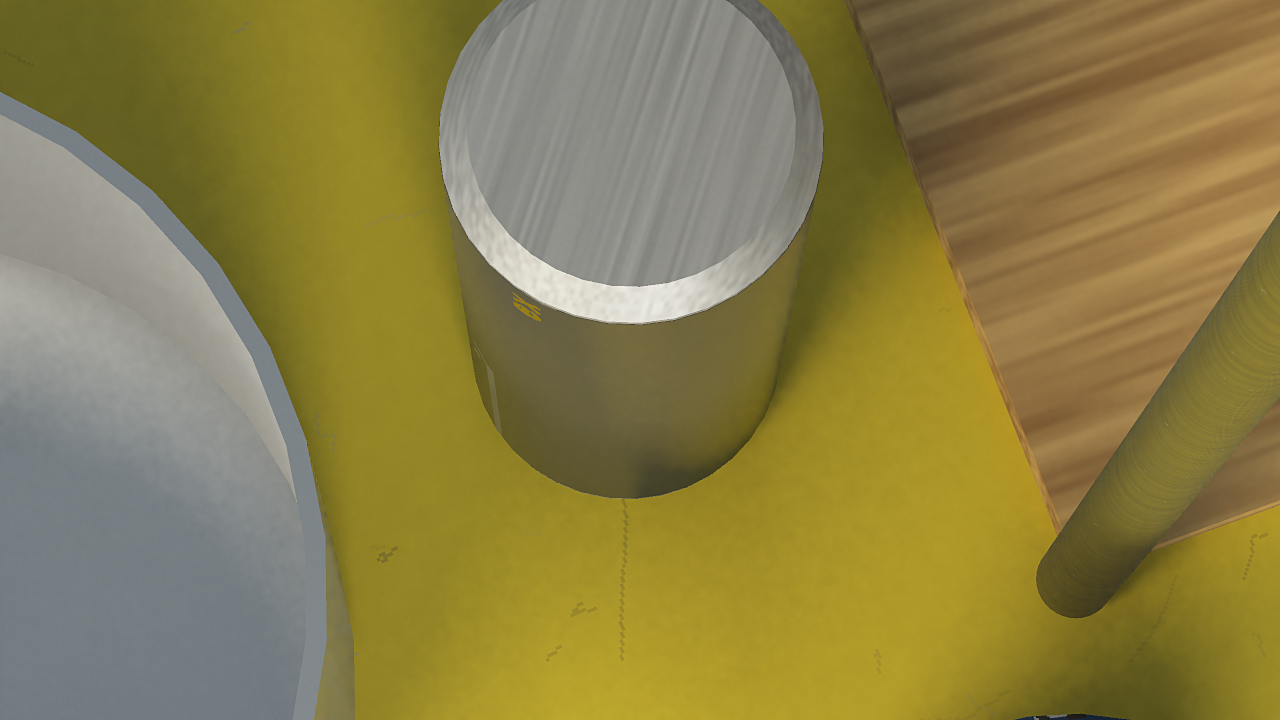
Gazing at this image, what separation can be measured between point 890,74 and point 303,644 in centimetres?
14.2

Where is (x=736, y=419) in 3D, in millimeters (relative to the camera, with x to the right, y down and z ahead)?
(16, 10, 574)

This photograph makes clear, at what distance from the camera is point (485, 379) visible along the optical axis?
1.890 feet

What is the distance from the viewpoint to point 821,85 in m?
0.626

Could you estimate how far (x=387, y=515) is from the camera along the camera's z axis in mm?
608

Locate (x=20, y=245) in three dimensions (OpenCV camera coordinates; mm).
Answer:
(-105, -19, 603)

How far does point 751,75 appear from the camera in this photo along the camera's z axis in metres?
0.486

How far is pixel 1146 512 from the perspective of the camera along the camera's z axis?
20.18 inches

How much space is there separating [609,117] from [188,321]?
0.391 ft

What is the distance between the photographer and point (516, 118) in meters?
0.485

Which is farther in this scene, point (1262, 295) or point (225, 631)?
point (225, 631)

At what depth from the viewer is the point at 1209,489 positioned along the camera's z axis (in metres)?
0.603

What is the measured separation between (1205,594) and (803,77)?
159 mm

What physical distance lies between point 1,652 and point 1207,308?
21.4 centimetres

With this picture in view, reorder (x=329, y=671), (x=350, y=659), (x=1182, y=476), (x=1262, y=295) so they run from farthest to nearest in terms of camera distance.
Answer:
(x=350, y=659) > (x=329, y=671) > (x=1182, y=476) > (x=1262, y=295)

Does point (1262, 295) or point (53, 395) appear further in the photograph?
point (53, 395)

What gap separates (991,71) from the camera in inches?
24.40
